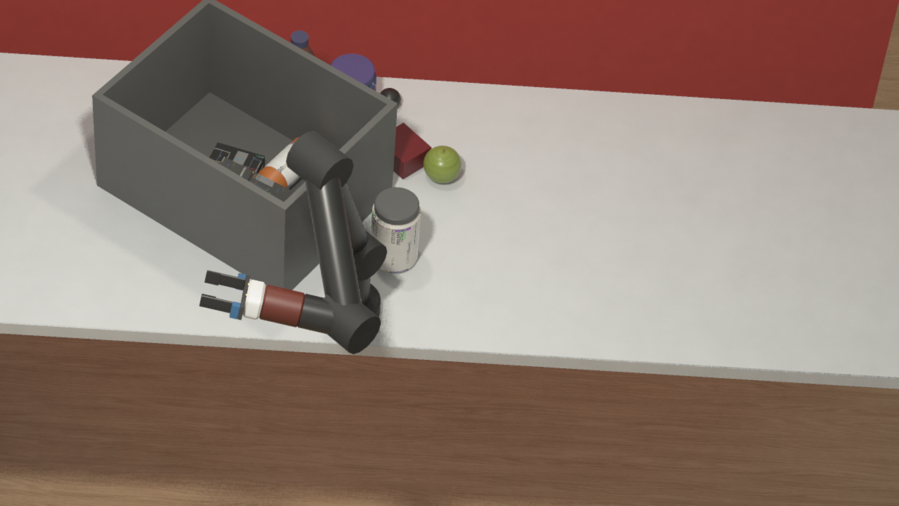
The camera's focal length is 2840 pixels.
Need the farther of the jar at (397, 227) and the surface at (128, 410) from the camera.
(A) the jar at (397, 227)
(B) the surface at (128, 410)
(B)
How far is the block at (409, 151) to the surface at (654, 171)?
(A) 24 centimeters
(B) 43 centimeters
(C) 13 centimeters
(B)
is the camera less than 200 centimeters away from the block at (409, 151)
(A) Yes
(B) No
(B)
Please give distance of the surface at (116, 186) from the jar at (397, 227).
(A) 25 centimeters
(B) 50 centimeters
(B)
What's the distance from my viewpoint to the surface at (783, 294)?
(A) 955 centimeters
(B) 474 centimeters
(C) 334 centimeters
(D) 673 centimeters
(B)
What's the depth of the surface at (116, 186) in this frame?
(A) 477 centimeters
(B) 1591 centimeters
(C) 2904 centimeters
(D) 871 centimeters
(A)
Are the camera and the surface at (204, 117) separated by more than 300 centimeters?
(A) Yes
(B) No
(A)
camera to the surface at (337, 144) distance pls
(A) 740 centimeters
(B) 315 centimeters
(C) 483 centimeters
(C)
